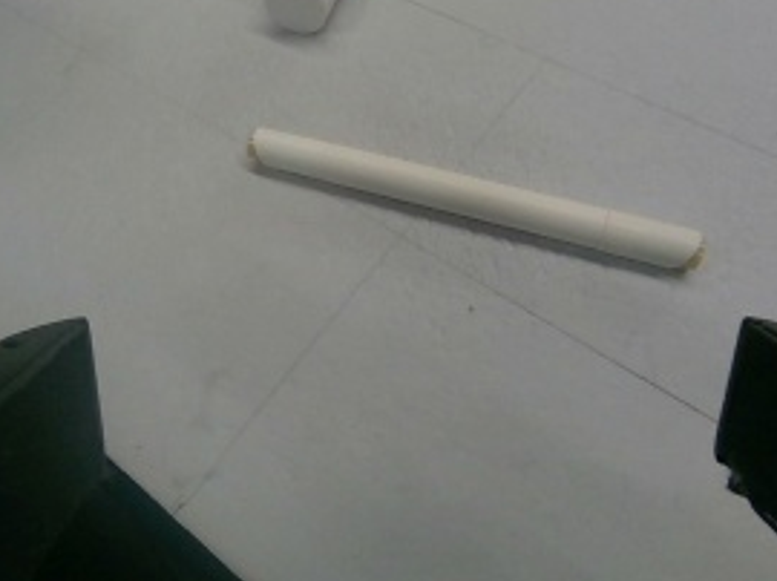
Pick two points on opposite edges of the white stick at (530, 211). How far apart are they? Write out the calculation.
Physical size ≈ 14.7 cm
Opposite edges: (251, 141), (700, 254)
Size in the image = √((700 − 251)² + (254 − 141)²) = 463 px
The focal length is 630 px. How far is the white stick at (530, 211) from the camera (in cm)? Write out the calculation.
Depth = focal length × physical size ÷ size in the image = 630 × 14.7 ÷ 463 = 20.0 cm
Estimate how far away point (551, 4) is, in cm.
24.4
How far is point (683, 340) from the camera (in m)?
0.181
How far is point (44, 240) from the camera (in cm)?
22.2
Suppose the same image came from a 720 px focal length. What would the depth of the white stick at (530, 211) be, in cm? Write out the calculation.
Depth = focal length × physical size ÷ size in the image = 720 × 14.7 ÷ 463 = 22.9 cm
